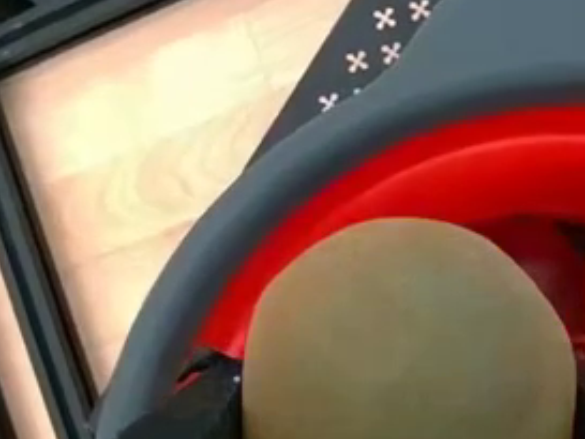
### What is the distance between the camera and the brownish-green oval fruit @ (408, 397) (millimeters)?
~75 millimetres.

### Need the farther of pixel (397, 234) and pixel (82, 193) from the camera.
Pixel (82, 193).

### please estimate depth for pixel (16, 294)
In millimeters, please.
~372 millimetres.

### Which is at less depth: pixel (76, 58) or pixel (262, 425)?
Pixel (262, 425).

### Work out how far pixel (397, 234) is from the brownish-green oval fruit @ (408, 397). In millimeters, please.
~23 millimetres.

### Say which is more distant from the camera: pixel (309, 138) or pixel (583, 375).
Pixel (309, 138).

